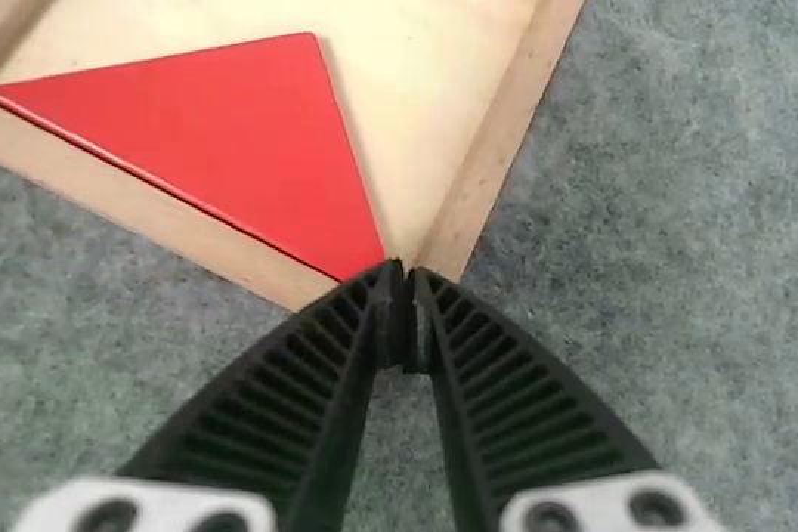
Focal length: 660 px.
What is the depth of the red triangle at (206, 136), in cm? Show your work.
Physical span ≈ 4.1 cm
Opposite edges: (175, 196), (257, 40)
Span in the image = √((257 − 175)² + (196 − 40)²) = 176 px
Depth = focal length × physical span ÷ span in the image = 660 × 4.1 ÷ 176 = 15.4 cm
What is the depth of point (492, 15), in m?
0.187
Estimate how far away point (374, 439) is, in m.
0.153
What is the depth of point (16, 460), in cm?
13.1
